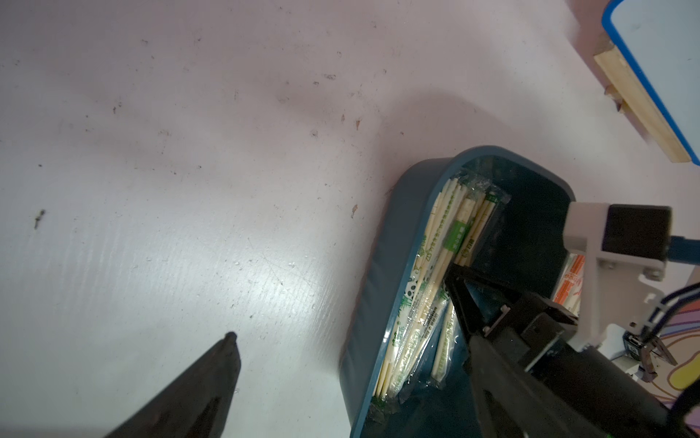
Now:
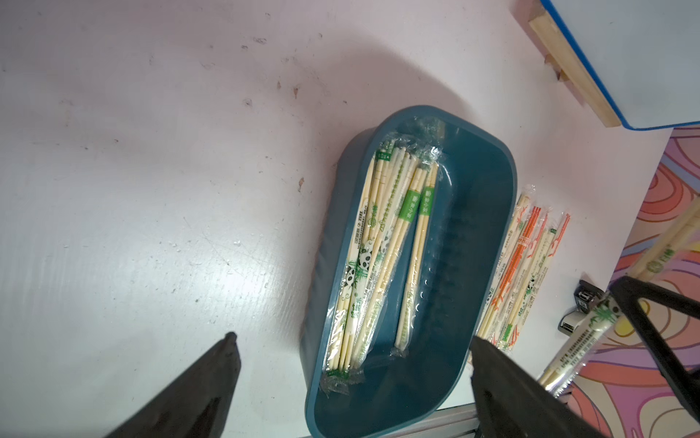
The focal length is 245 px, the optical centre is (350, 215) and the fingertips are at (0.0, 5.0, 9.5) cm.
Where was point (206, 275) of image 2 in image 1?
[261, 293]
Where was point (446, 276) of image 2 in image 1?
[487, 309]
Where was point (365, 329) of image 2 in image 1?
[403, 358]
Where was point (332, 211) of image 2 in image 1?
[384, 238]
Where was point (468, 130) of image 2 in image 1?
[530, 169]
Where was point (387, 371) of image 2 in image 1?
[420, 403]
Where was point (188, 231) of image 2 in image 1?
[250, 251]
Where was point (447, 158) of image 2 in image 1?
[498, 191]
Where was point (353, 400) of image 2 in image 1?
[386, 430]
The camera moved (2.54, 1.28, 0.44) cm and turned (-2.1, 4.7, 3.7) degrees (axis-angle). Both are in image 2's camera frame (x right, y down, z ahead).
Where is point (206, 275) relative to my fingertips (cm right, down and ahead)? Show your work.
Same point in image 1: (261, 293)
Lens distortion: small
Without the rotation = (261, 293) rotated by (2.1, -4.7, -3.7) degrees = (244, 292)
Parallax in x = 244 - 206 = 38 px
Pixels from centre = 244 - 350 = -106 px
Depth = (focal length × move right - pixels from centre × move ahead) / parallax = (245 × 2.54 - (-106) × 0.44) / 38 = (622.3 - (-46.64)) / 38 = 668.94 / 38 = 17.6 cm
Right of the camera ≈ -10.4 cm
Down from the camera ≈ 4.0 cm
From the fingertips = (right, down, depth) - fingertips = (-10.4, 4.0, 17.6) - (0.0, 5.0, 9.5) = (-10.4, -1.0, 8.1) cm
Between the fingers? no
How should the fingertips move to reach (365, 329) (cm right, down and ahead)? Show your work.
Same point in image 1: (403, 358)
Lens distortion: small
Without the rotation = (403, 358) rotated by (2.1, -4.7, -3.7) degrees = (390, 341)
Parallax in x = 390 - 365 = 25 px
Pixels from centre = 390 - 350 = 40 px
Depth = (focal length × move right - pixels from centre × move ahead) / parallax = (245 × 2.54 - 40 × 0.44) / 25 = (622.3 - 17.6) / 25 = 604.7 / 25 = 24.2 cm
Right of the camera ≈ 1.4 cm
Down from the camera ≈ 10.5 cm
From the fingertips = (right, down, depth) - fingertips = (1.4, 10.5, 24.2) - (0.0, 5.0, 9.5) = (1.4, 5.5, 14.7) cm
Between the fingers? no
